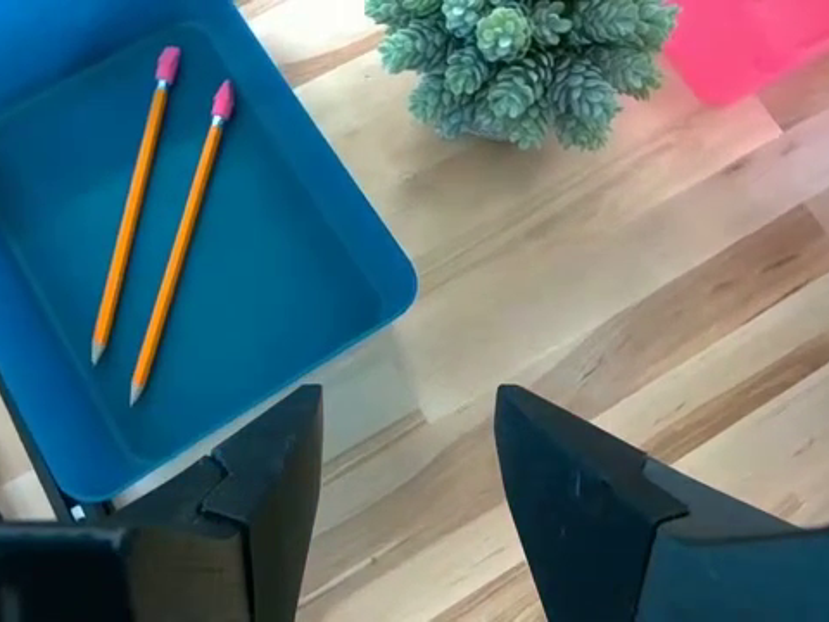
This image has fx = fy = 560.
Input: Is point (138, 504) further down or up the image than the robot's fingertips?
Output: Down.
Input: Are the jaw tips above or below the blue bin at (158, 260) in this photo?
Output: Below.
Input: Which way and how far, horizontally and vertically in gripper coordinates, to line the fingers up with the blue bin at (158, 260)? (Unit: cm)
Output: 13.4 cm left, then 2.6 cm down.
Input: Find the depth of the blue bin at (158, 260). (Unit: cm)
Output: 32.8 cm.
